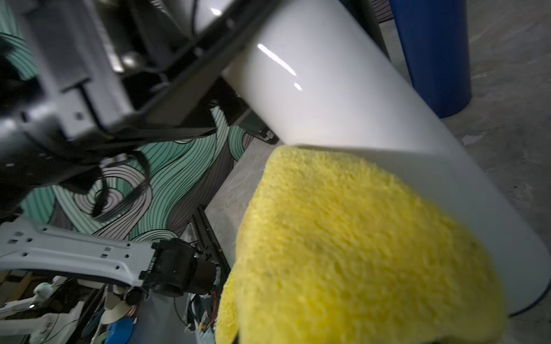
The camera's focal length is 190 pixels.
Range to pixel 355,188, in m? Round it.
The depth is 0.06 meters.
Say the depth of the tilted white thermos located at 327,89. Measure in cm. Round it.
8 centimeters from the camera.
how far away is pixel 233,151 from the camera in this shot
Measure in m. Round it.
Somewhere near 0.73 meters.
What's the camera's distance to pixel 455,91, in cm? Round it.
Maybe 26 centimeters.
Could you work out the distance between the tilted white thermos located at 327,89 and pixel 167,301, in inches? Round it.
Roughly 27 inches in a straight line.
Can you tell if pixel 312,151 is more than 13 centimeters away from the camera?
No.
